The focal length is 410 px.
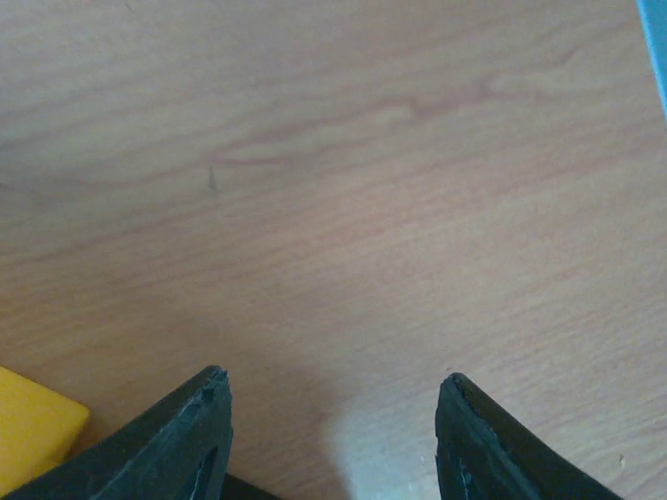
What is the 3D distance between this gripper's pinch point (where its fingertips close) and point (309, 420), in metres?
0.077

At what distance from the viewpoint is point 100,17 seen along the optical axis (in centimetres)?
14.9

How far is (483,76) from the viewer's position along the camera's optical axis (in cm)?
17.3

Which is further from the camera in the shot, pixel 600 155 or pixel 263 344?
pixel 600 155

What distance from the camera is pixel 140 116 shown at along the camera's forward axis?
5.95 inches

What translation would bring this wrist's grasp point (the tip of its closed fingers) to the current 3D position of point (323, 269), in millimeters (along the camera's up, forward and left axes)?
(24, 67, 5)

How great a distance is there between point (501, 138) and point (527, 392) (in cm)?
11.2

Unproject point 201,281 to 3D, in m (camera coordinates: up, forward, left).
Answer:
(-0.013, 0.155, 0.050)

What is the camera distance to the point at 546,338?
7.06 inches

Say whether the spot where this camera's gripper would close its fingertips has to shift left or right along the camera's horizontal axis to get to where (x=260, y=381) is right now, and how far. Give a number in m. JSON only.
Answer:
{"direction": "left", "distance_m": 0.030}

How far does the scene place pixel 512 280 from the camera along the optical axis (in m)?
0.176

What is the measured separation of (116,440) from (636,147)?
22.6 cm

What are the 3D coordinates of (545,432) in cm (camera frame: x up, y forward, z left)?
(-8.2, 18.0, -9.5)

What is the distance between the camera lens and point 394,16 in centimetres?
16.7

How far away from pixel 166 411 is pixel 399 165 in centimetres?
13.0

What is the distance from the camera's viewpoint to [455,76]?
171mm

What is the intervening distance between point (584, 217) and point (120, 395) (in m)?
0.207

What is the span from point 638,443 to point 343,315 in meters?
0.154

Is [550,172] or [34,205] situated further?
[550,172]

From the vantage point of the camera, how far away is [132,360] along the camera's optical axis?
152mm

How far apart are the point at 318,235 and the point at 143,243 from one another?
0.217ft

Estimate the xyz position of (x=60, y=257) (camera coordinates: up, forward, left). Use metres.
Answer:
(-0.004, 0.147, 0.099)

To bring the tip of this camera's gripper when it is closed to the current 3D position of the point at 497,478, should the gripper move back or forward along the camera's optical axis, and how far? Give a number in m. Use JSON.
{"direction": "back", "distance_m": 0.035}

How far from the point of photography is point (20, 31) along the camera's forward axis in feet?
0.474

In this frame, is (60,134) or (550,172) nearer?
(60,134)
